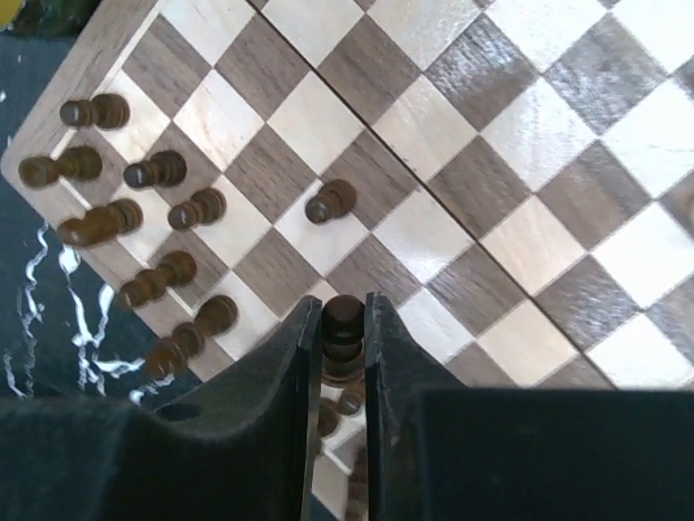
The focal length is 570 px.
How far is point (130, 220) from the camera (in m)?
0.245
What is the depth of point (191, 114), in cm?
23.3
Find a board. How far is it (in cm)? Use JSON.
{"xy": [393, 120], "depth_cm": 21.6}
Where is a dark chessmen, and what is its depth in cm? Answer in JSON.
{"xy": [156, 170], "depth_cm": 22.2}
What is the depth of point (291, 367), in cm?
9.5
